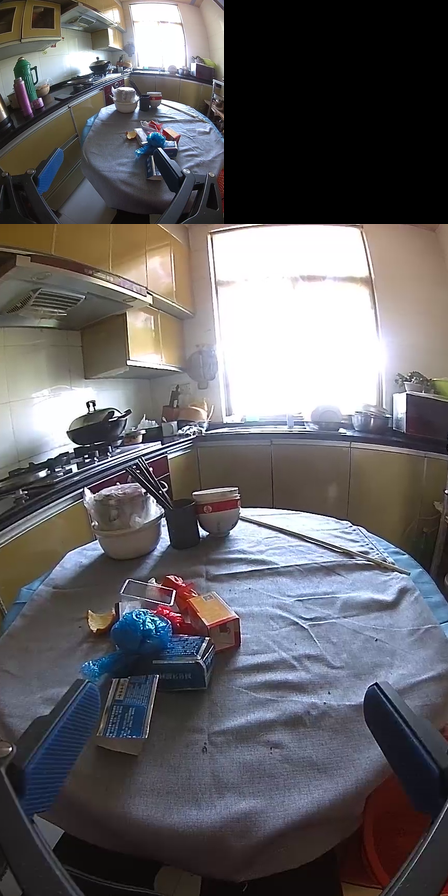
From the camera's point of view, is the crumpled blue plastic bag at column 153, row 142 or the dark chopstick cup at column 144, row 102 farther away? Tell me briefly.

The dark chopstick cup is farther.

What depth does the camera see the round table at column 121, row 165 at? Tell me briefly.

Approximately 0.344 m.

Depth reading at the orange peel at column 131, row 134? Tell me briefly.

Around 0.480 m.

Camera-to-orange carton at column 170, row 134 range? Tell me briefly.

It's roughly 0.398 m from the lens.

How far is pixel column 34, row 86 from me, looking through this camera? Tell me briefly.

Roughly 0.521 m from the viewpoint.

